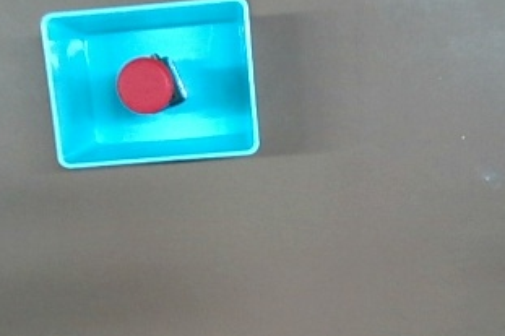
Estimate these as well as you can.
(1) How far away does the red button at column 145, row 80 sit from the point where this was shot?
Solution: 40.9 centimetres.
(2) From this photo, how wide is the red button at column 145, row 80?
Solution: 3.7 centimetres.
